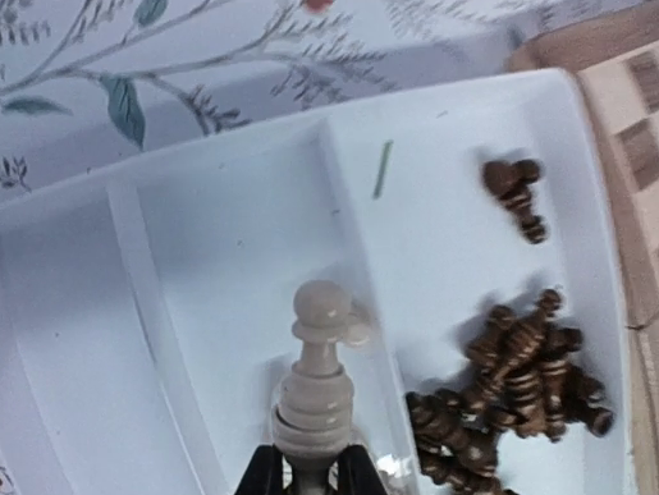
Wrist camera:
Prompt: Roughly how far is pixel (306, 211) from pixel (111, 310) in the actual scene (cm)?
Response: 9.2 cm

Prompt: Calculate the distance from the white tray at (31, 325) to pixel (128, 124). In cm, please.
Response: 10.0 cm

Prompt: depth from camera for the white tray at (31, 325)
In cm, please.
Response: 16.1 cm

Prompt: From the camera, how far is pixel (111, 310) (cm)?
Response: 16.6 cm

